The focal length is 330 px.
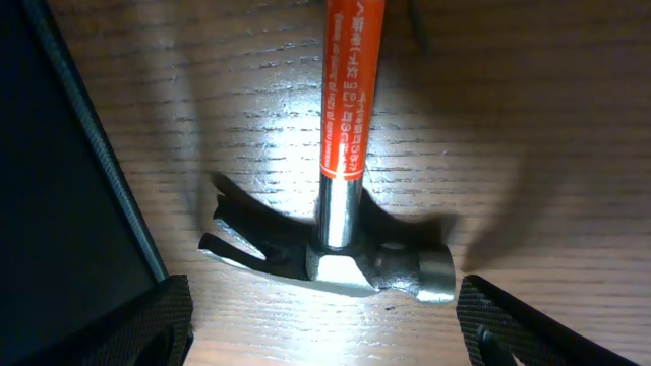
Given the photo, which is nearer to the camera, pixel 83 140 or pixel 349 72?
pixel 349 72

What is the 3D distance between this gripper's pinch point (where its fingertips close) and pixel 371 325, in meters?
0.040

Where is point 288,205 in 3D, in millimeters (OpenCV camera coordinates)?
(-10, 7, 93)

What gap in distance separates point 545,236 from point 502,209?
16mm

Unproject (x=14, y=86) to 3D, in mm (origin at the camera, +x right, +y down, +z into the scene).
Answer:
(-61, -19, 65)

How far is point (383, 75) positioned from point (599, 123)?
4.7cm

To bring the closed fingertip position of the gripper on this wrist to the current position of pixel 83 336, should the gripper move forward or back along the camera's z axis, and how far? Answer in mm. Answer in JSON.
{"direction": "back", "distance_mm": 35}

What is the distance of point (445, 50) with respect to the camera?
64 millimetres

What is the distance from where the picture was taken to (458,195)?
8.4cm

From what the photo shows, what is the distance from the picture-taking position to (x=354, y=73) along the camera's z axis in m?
0.062

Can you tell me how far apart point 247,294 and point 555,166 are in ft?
0.339

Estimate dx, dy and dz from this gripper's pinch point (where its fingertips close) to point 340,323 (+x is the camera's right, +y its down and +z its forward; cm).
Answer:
(0.7, 1.9, 3.0)

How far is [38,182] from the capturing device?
71 mm

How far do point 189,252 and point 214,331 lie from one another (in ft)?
0.165

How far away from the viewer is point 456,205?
8.6 centimetres

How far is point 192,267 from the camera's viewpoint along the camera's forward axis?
0.115 m

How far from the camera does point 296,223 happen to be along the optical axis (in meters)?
0.097

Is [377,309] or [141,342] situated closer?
[141,342]

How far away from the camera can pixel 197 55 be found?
0.232 ft

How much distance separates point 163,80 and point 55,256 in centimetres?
4.8

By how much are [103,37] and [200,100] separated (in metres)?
0.023

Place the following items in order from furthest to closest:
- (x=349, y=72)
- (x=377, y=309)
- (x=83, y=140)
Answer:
(x=377, y=309) → (x=83, y=140) → (x=349, y=72)

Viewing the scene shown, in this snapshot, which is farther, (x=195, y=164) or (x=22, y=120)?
(x=195, y=164)

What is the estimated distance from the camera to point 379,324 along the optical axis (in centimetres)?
12.3

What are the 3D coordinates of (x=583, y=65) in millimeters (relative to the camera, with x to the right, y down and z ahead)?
(51, -23, 63)

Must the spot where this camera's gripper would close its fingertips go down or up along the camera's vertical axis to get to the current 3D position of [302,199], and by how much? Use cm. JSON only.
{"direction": "up", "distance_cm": 3.0}

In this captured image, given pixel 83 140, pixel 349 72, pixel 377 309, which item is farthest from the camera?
pixel 377 309
